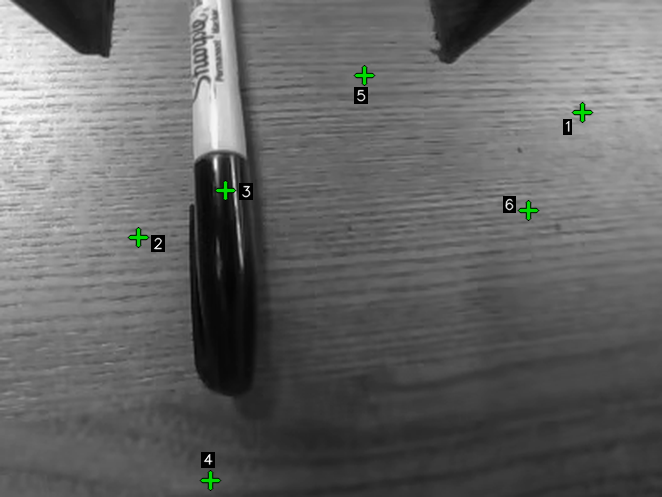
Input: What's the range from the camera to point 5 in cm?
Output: 15.1 cm.
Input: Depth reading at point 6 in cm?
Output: 14.7 cm.
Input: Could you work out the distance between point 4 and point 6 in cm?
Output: 10.1 cm.
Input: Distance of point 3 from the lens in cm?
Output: 11.2 cm.
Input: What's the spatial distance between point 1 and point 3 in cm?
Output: 10.9 cm.
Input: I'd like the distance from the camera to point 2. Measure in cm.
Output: 12.1 cm.
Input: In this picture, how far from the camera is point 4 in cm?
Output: 10.8 cm.
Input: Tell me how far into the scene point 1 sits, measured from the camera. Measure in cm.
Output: 16.2 cm.
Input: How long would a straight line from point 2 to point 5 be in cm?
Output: 7.6 cm.
